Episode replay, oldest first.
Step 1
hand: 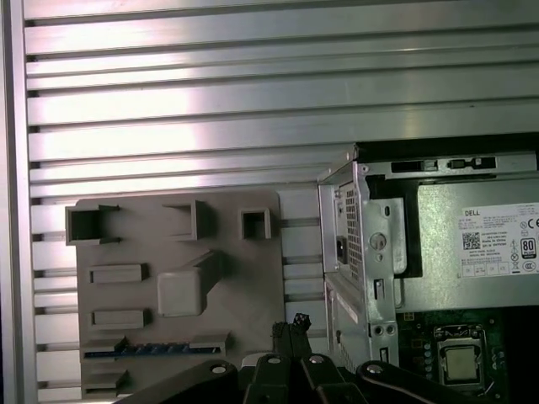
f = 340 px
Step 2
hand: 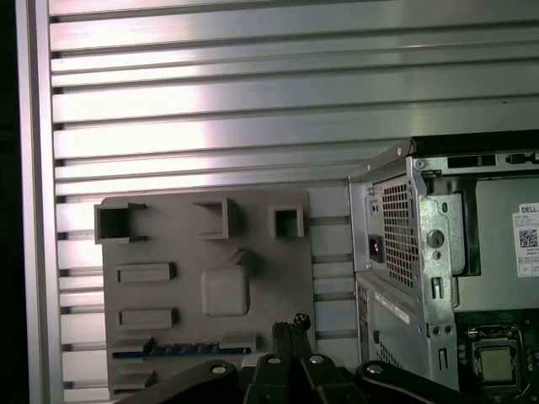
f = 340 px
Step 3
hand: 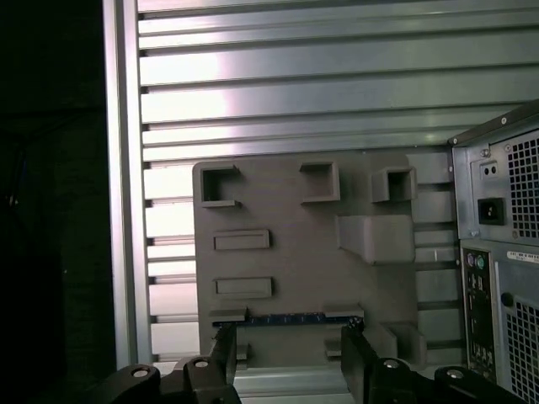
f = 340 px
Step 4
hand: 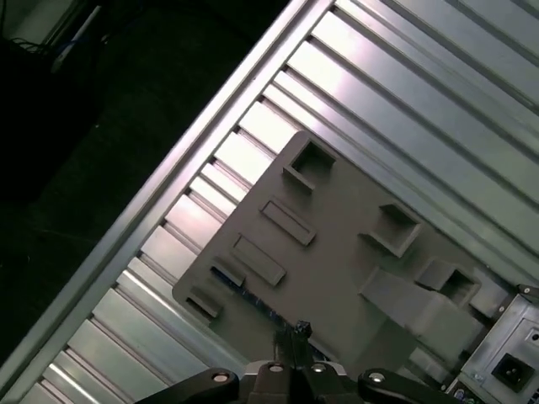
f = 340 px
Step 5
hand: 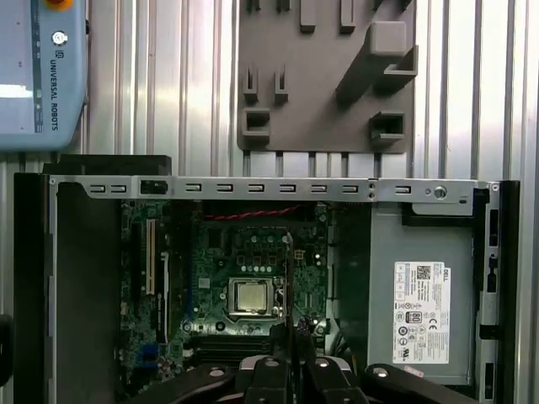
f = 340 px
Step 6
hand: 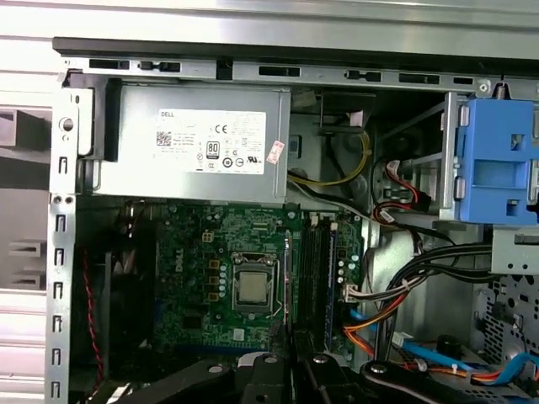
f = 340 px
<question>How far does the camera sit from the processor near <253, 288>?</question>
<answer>~367 mm</answer>
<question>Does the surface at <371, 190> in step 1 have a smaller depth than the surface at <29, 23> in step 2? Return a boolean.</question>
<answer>True</answer>
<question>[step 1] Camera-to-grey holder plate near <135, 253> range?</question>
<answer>~353 mm</answer>
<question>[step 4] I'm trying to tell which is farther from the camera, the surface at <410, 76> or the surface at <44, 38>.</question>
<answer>The surface at <44, 38></answer>
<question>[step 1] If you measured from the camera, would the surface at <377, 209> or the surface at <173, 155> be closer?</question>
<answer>The surface at <377, 209></answer>
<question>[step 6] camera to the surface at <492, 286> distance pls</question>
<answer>~368 mm</answer>
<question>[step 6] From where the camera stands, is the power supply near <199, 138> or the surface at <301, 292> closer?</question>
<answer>The power supply near <199, 138></answer>
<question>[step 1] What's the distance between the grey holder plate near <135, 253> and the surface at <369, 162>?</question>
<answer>~267 mm</answer>
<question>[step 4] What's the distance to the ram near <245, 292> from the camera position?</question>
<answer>~306 mm</answer>
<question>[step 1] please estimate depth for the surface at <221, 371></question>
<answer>~104 mm</answer>
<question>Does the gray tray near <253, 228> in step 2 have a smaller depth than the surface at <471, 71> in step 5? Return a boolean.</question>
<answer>True</answer>
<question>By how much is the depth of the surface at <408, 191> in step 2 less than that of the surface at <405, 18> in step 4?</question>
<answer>147 mm</answer>
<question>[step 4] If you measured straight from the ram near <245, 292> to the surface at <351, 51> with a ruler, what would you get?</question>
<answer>~261 mm</answer>
